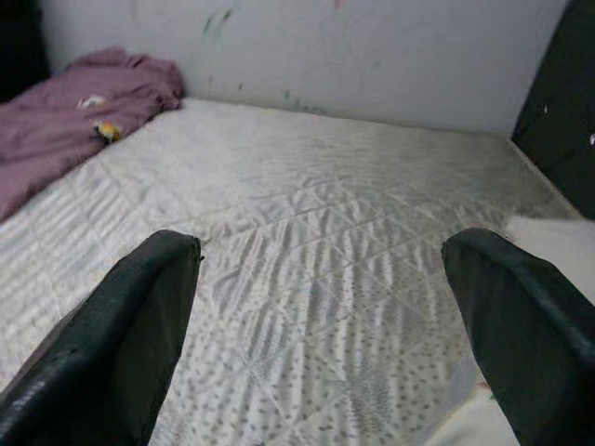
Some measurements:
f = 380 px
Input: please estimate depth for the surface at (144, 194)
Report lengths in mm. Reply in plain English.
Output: Along the camera's viewing axis, the surface at (144, 194) is 874 mm out.
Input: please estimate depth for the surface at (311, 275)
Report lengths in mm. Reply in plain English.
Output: Along the camera's viewing axis, the surface at (311, 275) is 690 mm out.
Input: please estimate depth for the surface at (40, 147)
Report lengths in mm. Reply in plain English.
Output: Along the camera's viewing axis, the surface at (40, 147) is 965 mm out.
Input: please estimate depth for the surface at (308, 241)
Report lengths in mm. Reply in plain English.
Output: Along the camera's viewing axis, the surface at (308, 241) is 772 mm out.
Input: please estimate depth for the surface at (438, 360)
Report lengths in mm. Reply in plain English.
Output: Along the camera's viewing axis, the surface at (438, 360) is 563 mm out.
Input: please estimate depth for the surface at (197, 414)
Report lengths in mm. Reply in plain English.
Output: Along the camera's viewing axis, the surface at (197, 414) is 469 mm out.
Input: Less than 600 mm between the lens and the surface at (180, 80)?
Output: No
